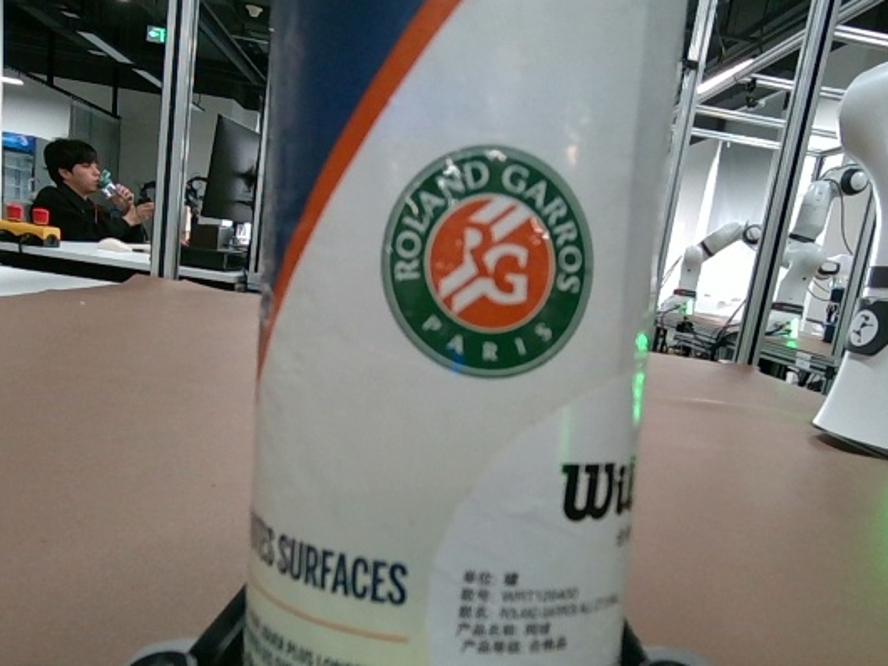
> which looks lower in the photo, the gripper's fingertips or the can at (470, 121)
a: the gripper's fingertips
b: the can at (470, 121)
a
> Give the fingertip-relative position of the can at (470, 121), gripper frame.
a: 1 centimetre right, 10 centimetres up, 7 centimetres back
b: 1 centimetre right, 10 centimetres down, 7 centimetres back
a
